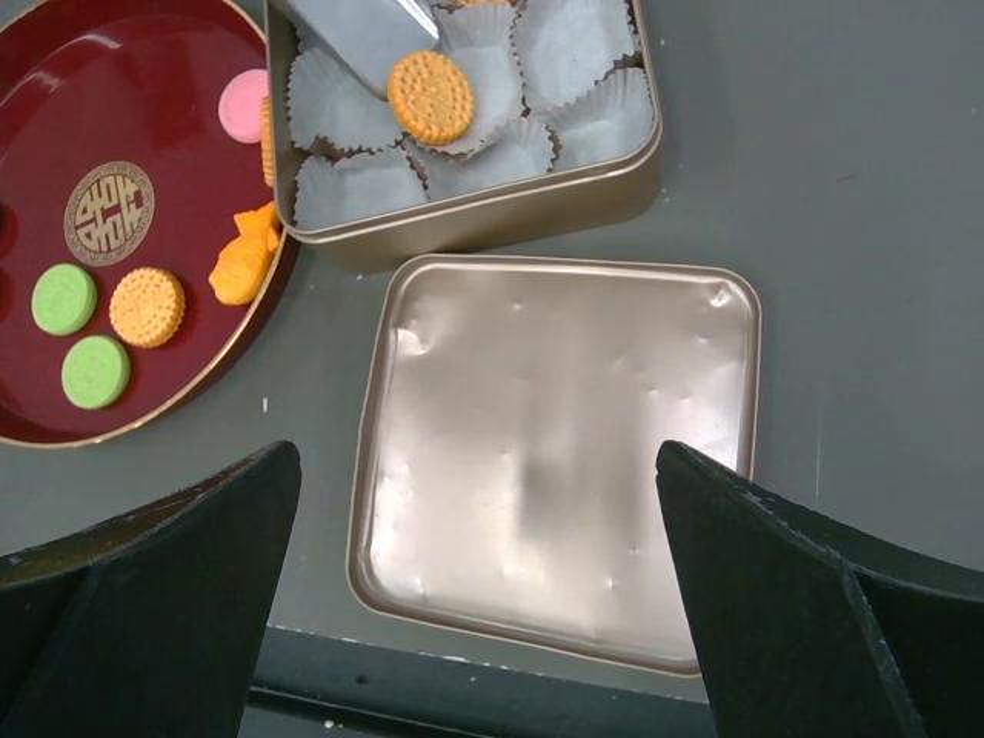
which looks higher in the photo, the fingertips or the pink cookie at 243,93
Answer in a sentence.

In the photo, the pink cookie at 243,93 appears higher than the fingertips.

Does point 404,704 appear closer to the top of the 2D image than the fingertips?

No.

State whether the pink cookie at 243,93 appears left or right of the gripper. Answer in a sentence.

Relative to my fingers, the pink cookie at 243,93 is on my left.

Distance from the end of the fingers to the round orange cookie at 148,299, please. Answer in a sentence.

The gap between the jaw tips and the round orange cookie at 148,299 is about 29.3 cm.

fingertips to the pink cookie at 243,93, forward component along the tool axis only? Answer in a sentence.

The approach depth from the fingertips to the pink cookie at 243,93 is about 28.6 cm.

